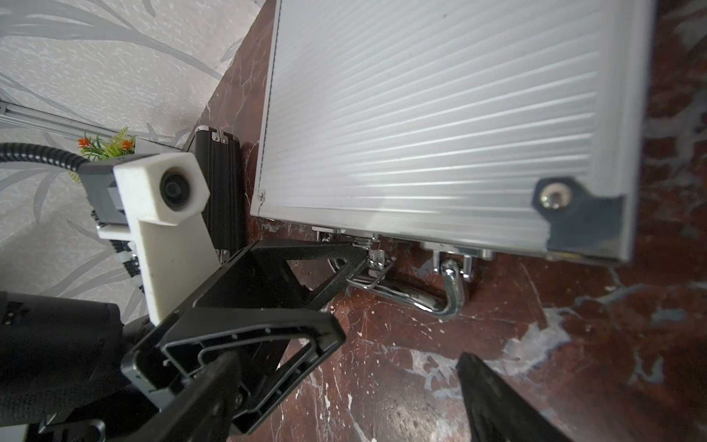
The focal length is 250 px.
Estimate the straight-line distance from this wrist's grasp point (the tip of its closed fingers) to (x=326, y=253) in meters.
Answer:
0.078

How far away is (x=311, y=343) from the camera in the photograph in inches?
4.43

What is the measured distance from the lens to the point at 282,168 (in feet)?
0.646

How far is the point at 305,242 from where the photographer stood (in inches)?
6.71

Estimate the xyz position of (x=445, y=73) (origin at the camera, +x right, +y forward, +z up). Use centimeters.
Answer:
(4.2, 10.3, 5.8)

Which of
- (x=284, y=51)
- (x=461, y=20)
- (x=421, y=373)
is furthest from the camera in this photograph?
(x=284, y=51)

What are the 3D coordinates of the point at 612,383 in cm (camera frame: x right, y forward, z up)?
(10.5, 9.8, -5.9)

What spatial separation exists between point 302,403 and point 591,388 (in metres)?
0.215

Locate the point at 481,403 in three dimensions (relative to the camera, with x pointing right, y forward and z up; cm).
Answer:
(4.4, 7.9, -5.4)

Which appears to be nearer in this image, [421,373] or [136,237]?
[136,237]

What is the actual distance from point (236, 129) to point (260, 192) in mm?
270

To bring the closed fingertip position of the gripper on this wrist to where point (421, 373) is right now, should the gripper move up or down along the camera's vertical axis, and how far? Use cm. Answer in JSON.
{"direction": "down", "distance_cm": 3.6}

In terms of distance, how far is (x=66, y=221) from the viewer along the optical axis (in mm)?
635

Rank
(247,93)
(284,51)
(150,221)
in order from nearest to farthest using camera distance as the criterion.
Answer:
(150,221) → (284,51) → (247,93)

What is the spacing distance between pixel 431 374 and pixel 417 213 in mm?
100

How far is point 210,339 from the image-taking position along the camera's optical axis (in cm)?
11.5

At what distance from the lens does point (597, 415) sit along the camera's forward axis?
0.100 metres

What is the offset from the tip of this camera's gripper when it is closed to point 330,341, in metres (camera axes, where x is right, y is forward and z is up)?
(-0.007, 0.018, 0.000)

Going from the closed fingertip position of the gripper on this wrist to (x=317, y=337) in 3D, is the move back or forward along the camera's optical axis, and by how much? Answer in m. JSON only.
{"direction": "forward", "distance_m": 0.018}

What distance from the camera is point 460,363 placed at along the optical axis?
0.094 metres

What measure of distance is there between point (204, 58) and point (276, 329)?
0.604 meters

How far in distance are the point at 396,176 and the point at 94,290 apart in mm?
881

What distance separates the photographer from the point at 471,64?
3.74 inches

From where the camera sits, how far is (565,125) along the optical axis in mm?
72

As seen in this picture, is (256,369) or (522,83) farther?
(256,369)

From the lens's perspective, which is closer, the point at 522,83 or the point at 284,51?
the point at 522,83

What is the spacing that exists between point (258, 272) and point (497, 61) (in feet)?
0.563
